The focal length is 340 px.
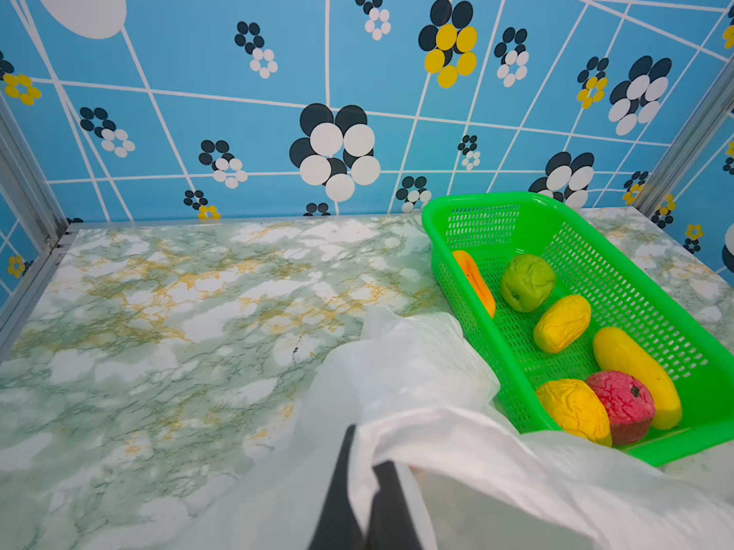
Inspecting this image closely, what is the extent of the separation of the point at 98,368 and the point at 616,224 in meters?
0.91

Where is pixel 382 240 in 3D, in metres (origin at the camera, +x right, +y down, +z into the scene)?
(0.028, -0.060, 0.601)

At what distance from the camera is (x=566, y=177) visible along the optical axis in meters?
0.72

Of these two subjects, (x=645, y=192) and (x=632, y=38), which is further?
(x=645, y=192)

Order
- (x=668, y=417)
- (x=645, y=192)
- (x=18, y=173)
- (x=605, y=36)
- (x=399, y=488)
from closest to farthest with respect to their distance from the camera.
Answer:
(x=399, y=488) → (x=668, y=417) → (x=18, y=173) → (x=605, y=36) → (x=645, y=192)

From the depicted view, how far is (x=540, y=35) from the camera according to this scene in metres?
0.52

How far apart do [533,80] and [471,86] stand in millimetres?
113

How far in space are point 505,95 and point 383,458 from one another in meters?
0.64

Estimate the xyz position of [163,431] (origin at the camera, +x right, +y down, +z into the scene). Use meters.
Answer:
(-0.206, 0.147, 0.359)

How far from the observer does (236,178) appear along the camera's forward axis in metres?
0.57

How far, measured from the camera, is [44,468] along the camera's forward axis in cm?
32.7

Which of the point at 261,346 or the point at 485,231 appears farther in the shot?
the point at 485,231

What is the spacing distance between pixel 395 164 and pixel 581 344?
0.40 metres

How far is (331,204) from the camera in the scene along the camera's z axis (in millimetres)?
647

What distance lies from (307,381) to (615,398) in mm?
335

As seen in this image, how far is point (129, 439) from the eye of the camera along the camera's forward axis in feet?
1.15

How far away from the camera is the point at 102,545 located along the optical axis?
0.981 feet

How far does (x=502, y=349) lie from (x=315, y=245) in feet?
1.08

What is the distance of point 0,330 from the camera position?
1.439 ft

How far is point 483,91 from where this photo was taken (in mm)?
564

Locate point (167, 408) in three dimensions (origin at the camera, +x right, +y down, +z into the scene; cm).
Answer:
(-21.2, 13.1, 37.4)

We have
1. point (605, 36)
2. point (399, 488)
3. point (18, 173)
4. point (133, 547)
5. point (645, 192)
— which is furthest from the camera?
point (645, 192)

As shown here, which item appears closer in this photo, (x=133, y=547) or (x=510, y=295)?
(x=133, y=547)
